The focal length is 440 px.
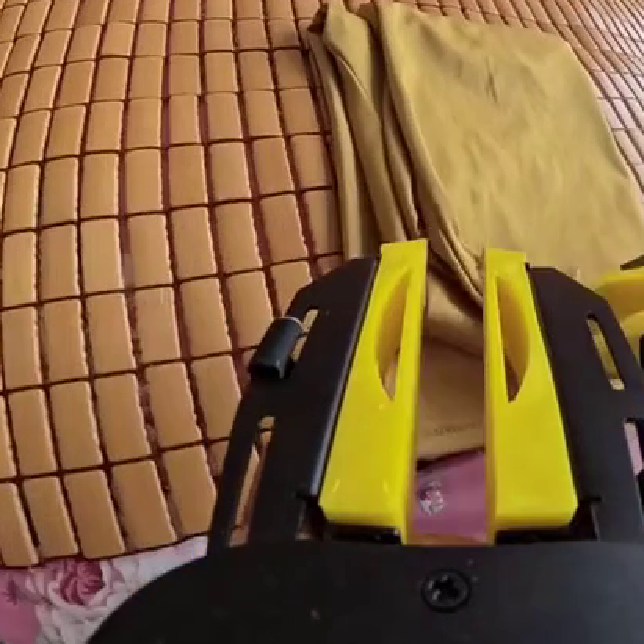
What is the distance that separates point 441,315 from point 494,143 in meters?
0.147

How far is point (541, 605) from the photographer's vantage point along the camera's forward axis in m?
0.045

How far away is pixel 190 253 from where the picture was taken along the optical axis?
232 mm

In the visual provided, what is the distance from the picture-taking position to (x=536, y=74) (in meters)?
0.314

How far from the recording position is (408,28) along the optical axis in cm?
30.2

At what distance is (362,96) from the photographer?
0.257m

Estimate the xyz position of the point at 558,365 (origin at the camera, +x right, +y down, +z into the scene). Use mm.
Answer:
(45, 10, 77)

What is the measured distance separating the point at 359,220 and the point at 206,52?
165 mm

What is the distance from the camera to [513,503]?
62mm

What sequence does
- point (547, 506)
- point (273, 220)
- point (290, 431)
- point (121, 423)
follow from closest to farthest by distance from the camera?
point (547, 506) < point (290, 431) < point (121, 423) < point (273, 220)

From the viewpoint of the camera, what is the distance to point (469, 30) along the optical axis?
1.043 ft

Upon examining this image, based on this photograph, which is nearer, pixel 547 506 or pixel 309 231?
pixel 547 506

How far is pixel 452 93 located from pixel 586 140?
12.8 centimetres

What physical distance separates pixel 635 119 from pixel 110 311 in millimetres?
465

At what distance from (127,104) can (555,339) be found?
0.275 m

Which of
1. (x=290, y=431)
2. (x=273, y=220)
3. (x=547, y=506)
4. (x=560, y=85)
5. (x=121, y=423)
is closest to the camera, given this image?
(x=547, y=506)

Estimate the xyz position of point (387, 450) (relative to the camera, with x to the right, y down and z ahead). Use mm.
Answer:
(10, 22, 74)

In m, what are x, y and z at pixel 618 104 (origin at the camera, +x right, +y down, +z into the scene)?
(0.282, -0.212, 0.326)

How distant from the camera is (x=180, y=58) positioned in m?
0.264

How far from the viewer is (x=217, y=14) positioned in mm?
281

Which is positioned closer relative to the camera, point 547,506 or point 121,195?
point 547,506

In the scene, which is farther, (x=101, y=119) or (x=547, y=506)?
(x=101, y=119)

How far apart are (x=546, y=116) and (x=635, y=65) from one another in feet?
0.732
